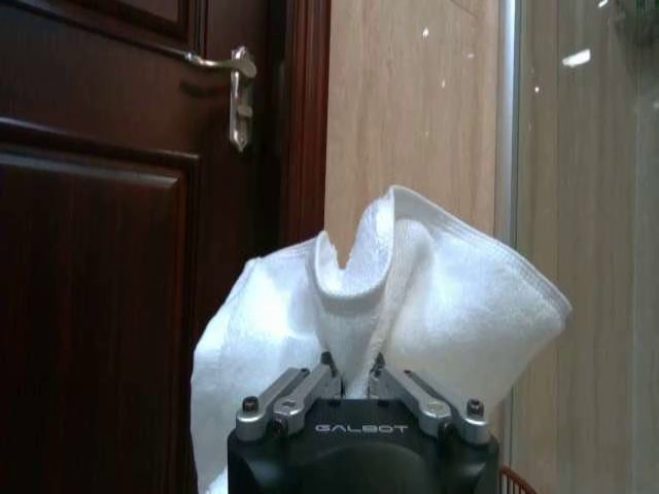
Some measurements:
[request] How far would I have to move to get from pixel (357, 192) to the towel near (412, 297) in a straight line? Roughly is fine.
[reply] 43 cm.
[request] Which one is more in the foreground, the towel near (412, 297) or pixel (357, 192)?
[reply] The towel near (412, 297).
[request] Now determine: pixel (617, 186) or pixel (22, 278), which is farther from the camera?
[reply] Pixel (617, 186).
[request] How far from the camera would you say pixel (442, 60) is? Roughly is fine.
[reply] 75 cm.
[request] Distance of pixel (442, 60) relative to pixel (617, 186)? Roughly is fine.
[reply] 87 cm.
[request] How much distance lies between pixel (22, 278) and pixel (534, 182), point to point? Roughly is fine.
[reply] 108 cm.
